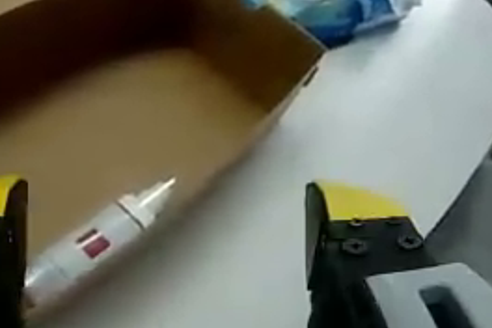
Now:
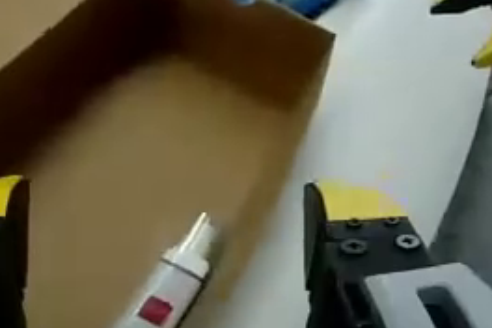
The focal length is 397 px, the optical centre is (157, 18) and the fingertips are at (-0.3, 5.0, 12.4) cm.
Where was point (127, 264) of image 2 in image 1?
[81, 199]
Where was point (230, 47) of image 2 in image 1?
[232, 47]
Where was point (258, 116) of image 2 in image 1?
[242, 110]
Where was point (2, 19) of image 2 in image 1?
out of view
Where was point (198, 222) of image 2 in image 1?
[164, 186]
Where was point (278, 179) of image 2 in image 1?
[241, 161]
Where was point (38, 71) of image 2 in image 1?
[58, 21]
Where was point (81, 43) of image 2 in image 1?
[101, 11]
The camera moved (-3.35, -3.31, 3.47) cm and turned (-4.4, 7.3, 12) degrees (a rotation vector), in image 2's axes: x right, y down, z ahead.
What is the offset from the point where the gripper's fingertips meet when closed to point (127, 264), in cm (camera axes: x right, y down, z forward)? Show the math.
In image 1: (81, 199)
Lens distortion: too large to triangulate
Estimated depth ≈ 20.6 cm
Right of the camera ≈ -1.8 cm
Down from the camera ≈ 14.9 cm
From the fingertips = (right, down, depth) - fingertips = (-1.8, 14.9, 20.6) - (-0.3, 5.0, 12.4) = (-1.5, 9.9, 8.2) cm
Between the fingers? no
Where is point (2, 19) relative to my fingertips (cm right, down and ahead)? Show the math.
In image 1: out of view, so can't triangulate
Estimated depth ≈ 26.1 cm
Right of the camera ≈ -10.8 cm
Down from the camera ≈ 0.1 cm
From the fingertips = (right, down, depth) - fingertips = (-10.8, 0.1, 26.1) - (-0.3, 5.0, 12.4) = (-10.5, -4.9, 13.7) cm
Between the fingers? no
